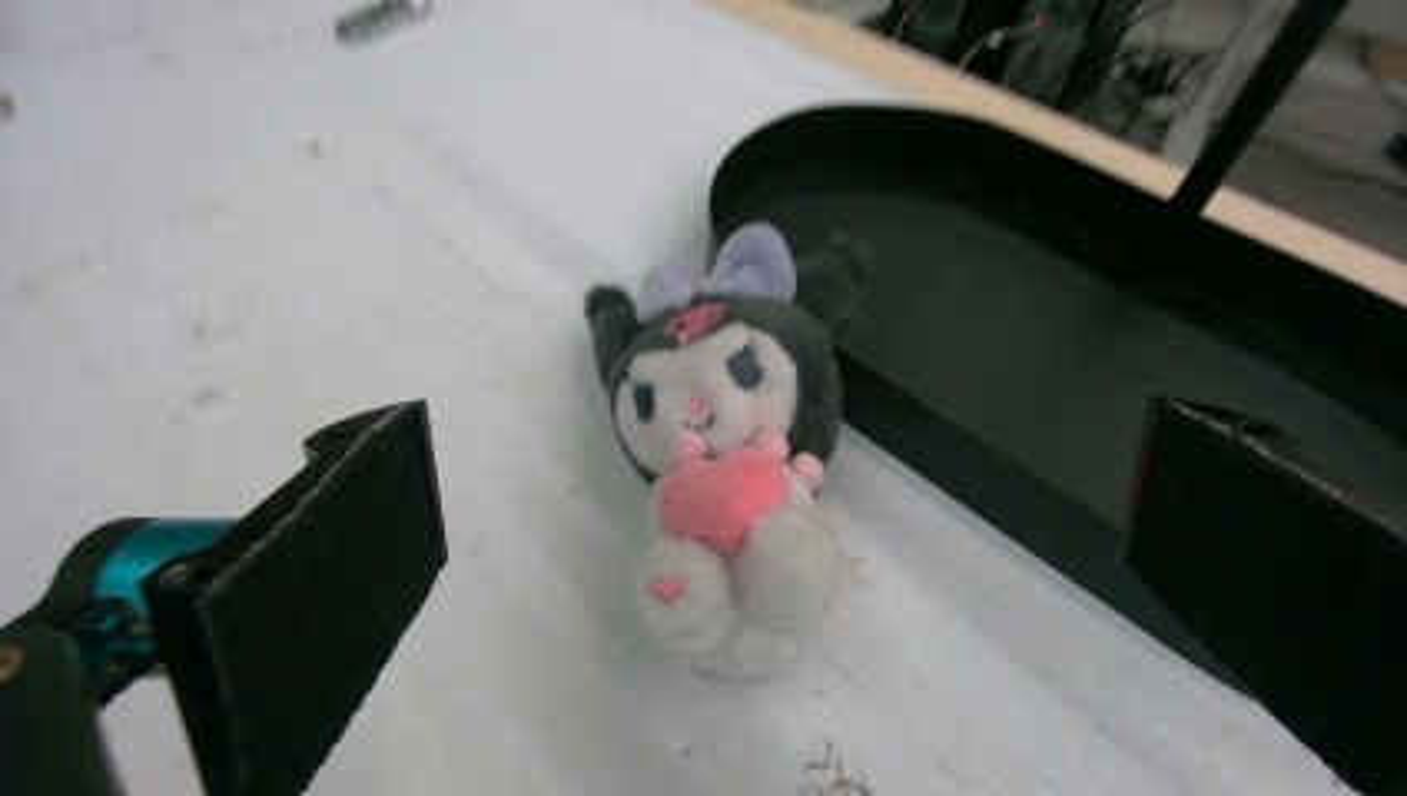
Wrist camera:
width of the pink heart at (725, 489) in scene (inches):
1
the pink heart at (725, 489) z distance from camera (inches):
6
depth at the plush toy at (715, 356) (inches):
7
